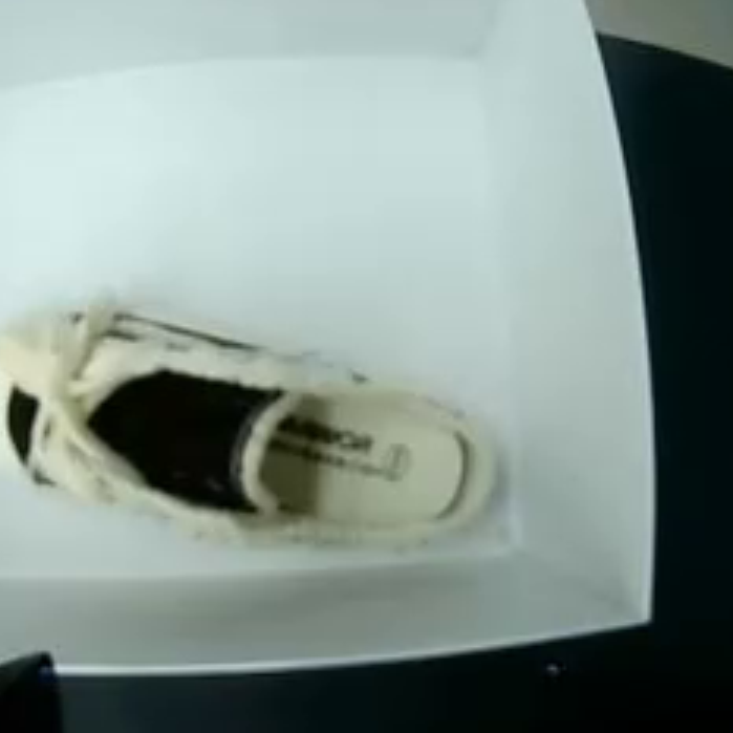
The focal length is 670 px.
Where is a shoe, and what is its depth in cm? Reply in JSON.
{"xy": [202, 432], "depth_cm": 27.9}
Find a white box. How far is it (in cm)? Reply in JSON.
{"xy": [281, 117], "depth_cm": 33.9}
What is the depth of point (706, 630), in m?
0.354
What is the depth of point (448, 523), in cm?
30.8
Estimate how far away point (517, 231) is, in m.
0.315
